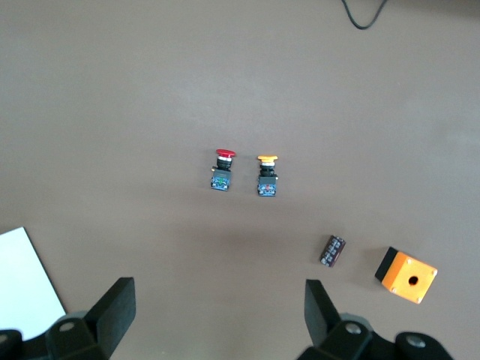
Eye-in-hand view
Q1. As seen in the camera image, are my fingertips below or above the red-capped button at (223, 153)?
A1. In the camera image, the fingertips are below the red-capped button at (223, 153).

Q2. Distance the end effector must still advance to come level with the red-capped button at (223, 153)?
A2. I'd say 40.2 centimeters.

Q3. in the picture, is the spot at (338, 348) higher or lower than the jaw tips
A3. In the picture, the spot at (338, 348) appears lower than the jaw tips.

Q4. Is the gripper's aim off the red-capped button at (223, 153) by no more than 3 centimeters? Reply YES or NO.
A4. NO

